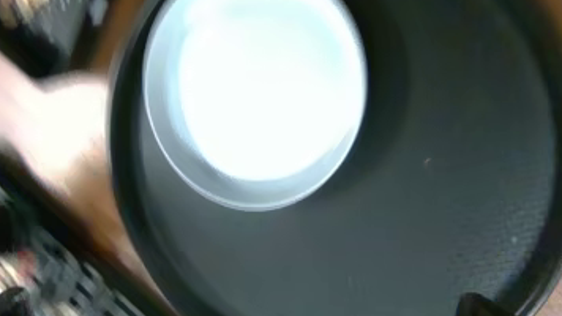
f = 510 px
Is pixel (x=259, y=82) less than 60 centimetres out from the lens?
Yes.

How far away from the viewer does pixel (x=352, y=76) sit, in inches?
14.4 inches.

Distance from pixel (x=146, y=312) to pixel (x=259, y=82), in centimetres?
23.8 centimetres.

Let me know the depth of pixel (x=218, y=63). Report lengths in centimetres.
40.8 centimetres.

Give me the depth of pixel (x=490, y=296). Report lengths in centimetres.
35.7 centimetres.

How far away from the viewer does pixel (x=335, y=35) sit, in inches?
14.4 inches.

